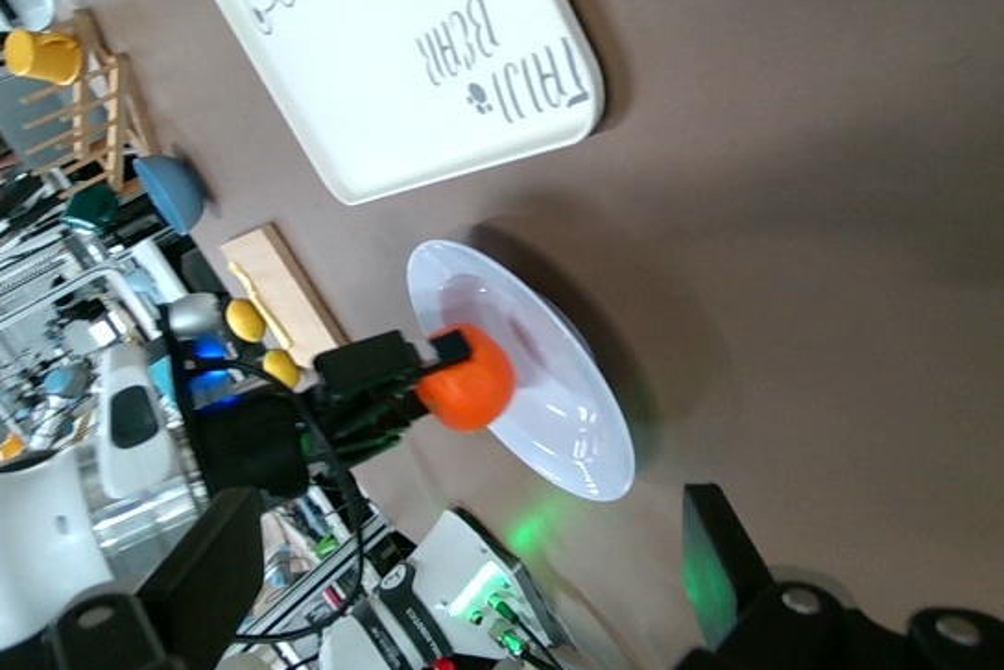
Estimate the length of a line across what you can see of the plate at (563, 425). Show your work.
Actual span: about 20.9 cm
Edges: (438, 240), (614, 500)
Span in pixels = sqrt((614 - 438)^2 + (500 - 240)^2) = 314 px
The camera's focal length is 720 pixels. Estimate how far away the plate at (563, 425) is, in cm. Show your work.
Depth = focal length * actual span / span in pixels = 720 * 20.9 / 314 = 47.9 cm
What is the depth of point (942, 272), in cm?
25.0
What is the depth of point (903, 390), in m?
0.291
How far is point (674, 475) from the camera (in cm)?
47.4
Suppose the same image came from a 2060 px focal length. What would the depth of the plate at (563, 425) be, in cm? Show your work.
Depth = focal length * actual span / span in pixels = 2060 * 20.9 / 314 = 137.1 cm
